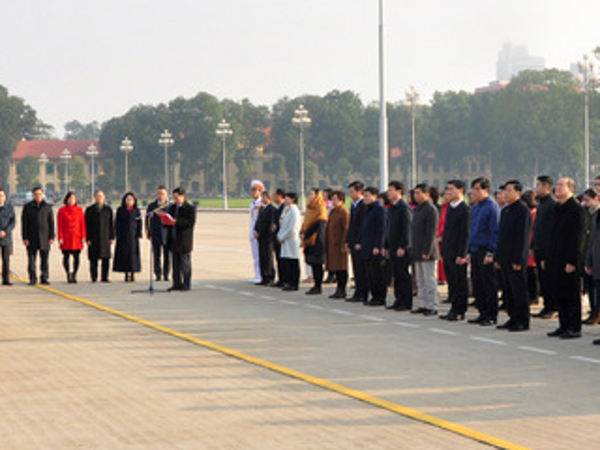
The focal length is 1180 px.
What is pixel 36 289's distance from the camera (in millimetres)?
22842

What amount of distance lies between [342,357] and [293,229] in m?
9.19

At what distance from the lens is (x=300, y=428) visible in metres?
8.82

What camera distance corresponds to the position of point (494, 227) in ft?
52.2

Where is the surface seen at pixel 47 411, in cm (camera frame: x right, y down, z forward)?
(-201, 150, 979)

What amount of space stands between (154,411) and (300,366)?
2.59 meters

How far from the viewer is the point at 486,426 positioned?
8.71 metres

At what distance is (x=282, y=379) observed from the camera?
11171mm

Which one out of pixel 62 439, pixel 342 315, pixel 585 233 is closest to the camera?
pixel 62 439

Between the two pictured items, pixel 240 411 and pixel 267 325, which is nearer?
pixel 240 411

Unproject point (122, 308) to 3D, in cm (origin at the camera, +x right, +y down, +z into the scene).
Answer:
(-273, 130, 1883)

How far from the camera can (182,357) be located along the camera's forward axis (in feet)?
42.5

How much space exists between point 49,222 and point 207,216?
49.7 meters

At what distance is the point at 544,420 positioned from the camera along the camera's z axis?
29.1ft

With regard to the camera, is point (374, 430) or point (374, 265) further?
point (374, 265)

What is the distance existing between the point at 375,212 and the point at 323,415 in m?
9.30

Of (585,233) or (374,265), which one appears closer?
(585,233)

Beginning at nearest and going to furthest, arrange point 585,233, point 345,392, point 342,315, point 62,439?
1. point 62,439
2. point 345,392
3. point 585,233
4. point 342,315

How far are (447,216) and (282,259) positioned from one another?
5744 mm

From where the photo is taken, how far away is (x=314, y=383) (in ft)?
35.7

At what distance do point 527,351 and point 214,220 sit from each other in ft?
176

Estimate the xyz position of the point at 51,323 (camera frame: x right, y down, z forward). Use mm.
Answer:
(-3382, 1347, 16696)

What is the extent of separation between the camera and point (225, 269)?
92.1ft
